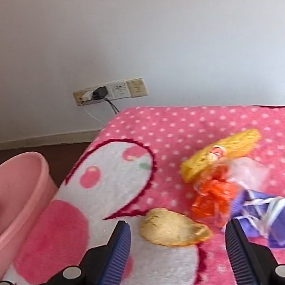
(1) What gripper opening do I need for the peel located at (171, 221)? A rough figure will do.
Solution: approx. 3 centimetres
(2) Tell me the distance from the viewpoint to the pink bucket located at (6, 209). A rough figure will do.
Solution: approx. 38 centimetres
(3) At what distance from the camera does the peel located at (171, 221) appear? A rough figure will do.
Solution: approx. 21 centimetres
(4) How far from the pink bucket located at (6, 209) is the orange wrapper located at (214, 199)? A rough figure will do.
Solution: approx. 41 centimetres
